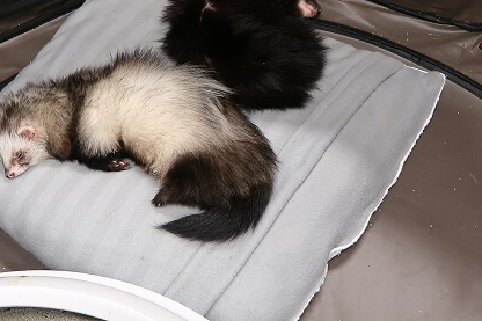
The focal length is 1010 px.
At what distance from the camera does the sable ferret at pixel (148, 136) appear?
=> 114.6 cm
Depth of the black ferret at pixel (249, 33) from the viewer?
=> 115.3 cm
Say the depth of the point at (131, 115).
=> 115.9 cm
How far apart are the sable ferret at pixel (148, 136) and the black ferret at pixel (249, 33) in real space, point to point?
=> 16.5 cm
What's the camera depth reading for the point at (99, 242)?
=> 114.5 cm
